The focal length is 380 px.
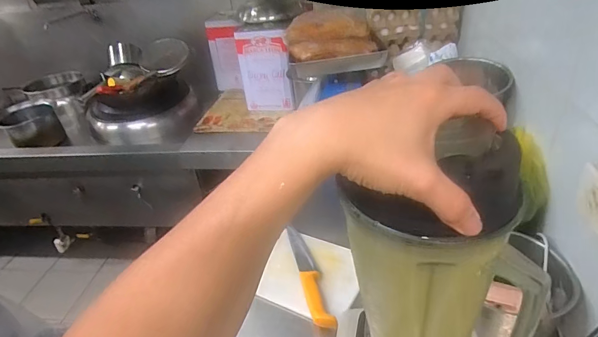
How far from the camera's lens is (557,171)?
66.9cm

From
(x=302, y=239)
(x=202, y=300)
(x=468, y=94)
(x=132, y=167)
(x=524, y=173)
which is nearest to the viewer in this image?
(x=202, y=300)

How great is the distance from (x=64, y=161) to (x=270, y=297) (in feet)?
4.120

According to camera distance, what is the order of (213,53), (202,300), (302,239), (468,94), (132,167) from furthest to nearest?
1. (213,53)
2. (132,167)
3. (302,239)
4. (468,94)
5. (202,300)

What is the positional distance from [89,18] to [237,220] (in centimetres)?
236.8

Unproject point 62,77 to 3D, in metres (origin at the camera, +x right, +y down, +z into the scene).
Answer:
(-1.380, -0.530, 2.210)

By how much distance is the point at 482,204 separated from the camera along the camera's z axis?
0.257 metres

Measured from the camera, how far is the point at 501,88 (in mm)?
865

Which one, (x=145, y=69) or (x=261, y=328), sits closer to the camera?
(x=261, y=328)

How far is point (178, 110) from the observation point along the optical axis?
1893 mm

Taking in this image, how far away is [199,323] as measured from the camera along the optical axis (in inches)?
8.70

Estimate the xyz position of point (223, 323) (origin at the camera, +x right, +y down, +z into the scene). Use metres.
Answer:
(-0.046, 0.094, 0.232)

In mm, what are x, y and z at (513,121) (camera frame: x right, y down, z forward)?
(475, -103, 838)

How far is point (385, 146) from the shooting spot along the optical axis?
0.230 metres

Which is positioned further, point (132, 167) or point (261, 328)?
point (132, 167)

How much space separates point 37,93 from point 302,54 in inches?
74.17

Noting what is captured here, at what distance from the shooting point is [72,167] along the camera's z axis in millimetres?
1618

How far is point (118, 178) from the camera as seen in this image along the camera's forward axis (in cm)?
173.6

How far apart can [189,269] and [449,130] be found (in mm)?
203

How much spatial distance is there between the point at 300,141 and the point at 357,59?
3.031 feet

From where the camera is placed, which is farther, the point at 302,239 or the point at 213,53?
the point at 213,53

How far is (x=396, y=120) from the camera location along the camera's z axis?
0.238 metres

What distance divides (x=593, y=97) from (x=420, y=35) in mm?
775
